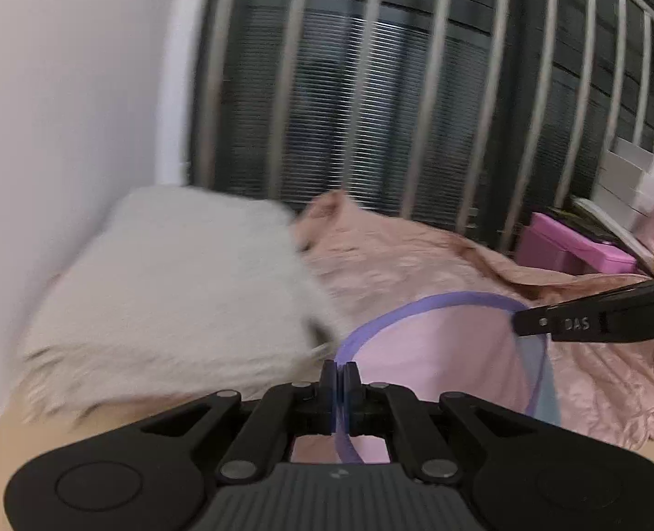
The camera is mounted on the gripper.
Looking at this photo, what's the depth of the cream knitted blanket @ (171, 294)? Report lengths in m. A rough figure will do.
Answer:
~0.28 m
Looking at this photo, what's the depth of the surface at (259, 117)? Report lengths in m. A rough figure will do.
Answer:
~0.62 m
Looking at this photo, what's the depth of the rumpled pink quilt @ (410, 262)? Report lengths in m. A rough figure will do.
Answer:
~0.61 m
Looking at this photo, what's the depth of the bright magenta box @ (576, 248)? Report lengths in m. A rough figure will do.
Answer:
~0.55 m
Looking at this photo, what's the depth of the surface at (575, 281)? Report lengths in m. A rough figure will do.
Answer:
~0.48 m
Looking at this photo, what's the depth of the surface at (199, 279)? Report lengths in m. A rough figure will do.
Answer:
~0.30 m
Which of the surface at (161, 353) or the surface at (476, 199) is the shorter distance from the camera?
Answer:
The surface at (161, 353)
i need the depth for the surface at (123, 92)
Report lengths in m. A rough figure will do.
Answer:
~0.43 m
